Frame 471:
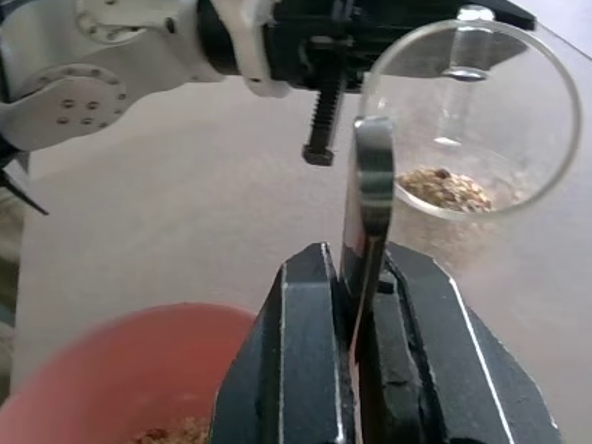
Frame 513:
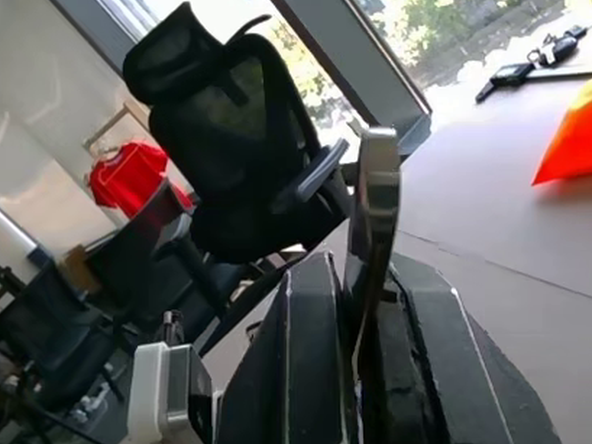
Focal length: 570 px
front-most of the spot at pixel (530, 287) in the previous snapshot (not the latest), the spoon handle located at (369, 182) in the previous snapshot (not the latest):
spoon handle located at (369, 182) in the previous snapshot (not the latest)
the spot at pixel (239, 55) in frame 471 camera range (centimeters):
24.4
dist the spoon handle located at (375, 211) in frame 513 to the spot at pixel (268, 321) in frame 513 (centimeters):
2.2
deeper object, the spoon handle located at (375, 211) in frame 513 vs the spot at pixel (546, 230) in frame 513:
spot at pixel (546, 230) in frame 513
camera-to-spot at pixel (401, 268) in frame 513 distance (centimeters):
8.5
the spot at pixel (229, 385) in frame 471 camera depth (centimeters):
6.7
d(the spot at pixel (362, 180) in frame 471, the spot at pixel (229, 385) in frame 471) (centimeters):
2.8
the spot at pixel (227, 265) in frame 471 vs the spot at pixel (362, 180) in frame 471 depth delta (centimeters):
25.6
